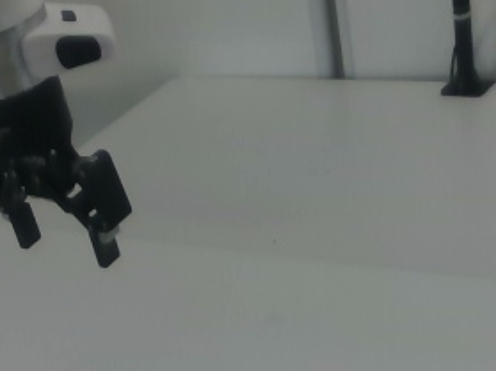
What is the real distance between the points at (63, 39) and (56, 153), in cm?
9.3
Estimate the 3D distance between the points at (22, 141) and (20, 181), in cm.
6.8
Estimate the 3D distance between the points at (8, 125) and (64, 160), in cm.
5.6
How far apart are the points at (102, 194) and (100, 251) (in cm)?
6.2
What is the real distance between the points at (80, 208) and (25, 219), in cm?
9.6
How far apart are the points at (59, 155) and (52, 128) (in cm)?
2.3
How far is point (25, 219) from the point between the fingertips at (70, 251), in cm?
5.0
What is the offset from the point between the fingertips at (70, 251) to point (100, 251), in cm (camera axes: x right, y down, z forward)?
3.2, 0.2, -4.2
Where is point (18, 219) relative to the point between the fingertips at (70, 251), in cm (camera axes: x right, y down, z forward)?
-4.5, -2.8, 0.2
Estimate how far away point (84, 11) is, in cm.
82.3
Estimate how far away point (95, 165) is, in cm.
83.7
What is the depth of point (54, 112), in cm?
83.2
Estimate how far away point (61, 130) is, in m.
0.842
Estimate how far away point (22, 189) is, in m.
0.895
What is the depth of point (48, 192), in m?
0.867
